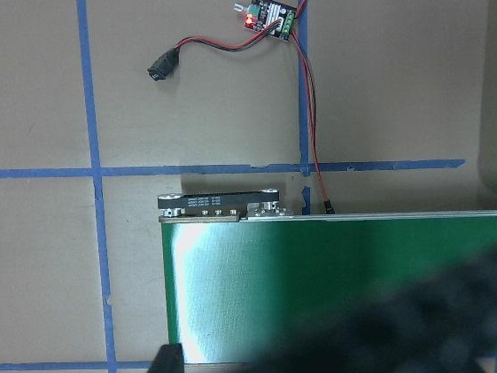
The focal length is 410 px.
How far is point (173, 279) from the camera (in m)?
0.42
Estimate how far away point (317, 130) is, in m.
0.47
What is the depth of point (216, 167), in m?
0.48
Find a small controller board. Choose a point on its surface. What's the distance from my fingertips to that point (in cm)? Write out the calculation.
Where the fingertips would meet: at (305, 351), depth ≈ 16.0 cm
Small controller board: at (264, 11), depth ≈ 44.3 cm
Ahead = object depth − fingertip depth = 44.3 − 16.0 = 28.3 cm
Right of the fingertips ≈ -2.2 cm
Down from the fingertips ≈ -26.5 cm
Distance = √(ahead² + right² + down²) = √(28.3² + (-2.2)² + (-26.5)²) = 38.8 cm
